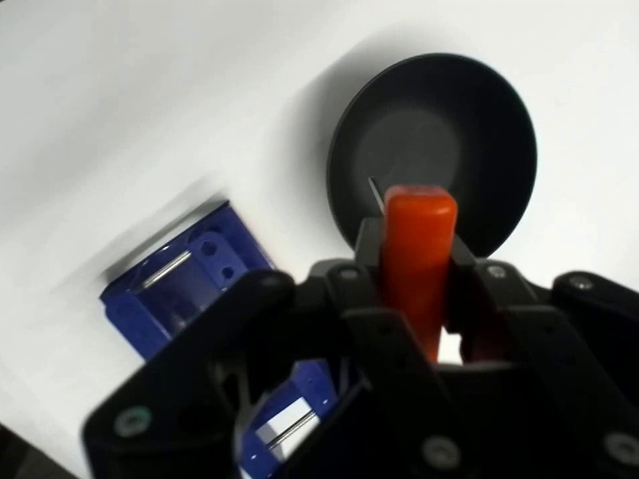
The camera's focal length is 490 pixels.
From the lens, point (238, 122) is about 17.7 inches away.
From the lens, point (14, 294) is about 16.7 inches away.
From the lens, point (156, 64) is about 16.7 inches away.
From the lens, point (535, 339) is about 3.6 inches away.
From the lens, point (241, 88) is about 17.5 inches away.
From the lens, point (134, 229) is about 17.4 inches away.
